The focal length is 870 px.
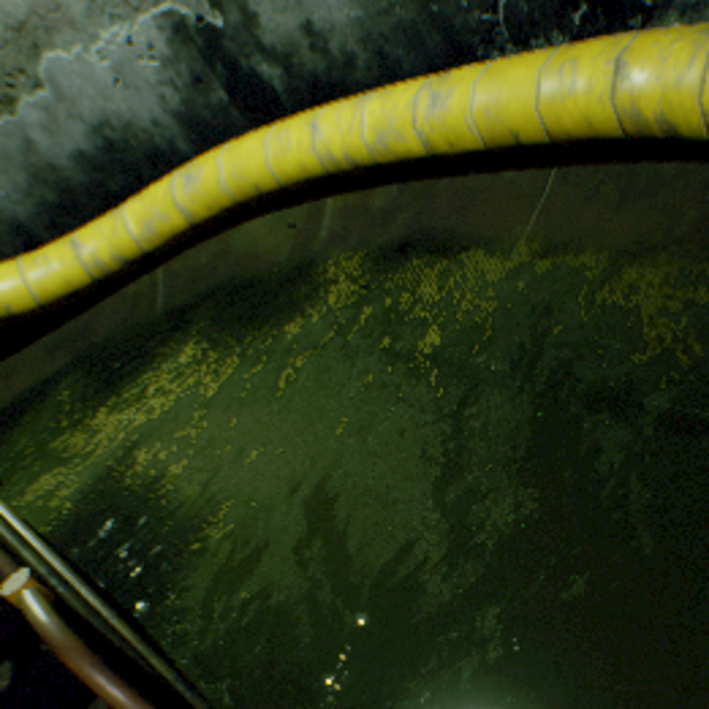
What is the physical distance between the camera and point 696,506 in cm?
255

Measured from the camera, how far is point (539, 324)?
374cm

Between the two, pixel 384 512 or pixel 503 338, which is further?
pixel 503 338

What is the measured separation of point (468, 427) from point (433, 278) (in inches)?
48.6

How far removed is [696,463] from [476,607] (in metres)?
0.87

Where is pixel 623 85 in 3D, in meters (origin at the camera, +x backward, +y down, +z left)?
(-3.57, -1.03, -1.08)

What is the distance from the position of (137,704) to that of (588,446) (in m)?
2.05

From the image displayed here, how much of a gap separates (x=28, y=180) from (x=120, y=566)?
368 centimetres

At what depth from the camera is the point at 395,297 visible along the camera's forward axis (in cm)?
482

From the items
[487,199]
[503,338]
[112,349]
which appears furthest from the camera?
[112,349]

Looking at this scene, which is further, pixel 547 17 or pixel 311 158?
pixel 311 158

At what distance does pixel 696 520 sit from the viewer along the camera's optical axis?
8.22ft

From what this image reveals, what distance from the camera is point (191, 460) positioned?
496 centimetres

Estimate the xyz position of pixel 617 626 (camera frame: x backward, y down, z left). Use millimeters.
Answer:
(-2341, 780, -761)

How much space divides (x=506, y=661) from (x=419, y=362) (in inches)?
78.2

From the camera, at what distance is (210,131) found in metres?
6.62

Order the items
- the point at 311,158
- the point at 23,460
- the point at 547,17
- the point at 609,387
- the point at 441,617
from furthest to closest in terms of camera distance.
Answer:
1. the point at 23,460
2. the point at 311,158
3. the point at 547,17
4. the point at 609,387
5. the point at 441,617

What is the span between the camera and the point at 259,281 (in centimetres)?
614

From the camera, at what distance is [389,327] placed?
459 cm

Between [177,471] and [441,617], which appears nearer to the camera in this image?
[441,617]

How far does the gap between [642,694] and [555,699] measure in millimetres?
261

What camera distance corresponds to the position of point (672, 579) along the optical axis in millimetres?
2367

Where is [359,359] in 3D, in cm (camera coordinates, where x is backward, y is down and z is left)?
(-477, 6, -6)
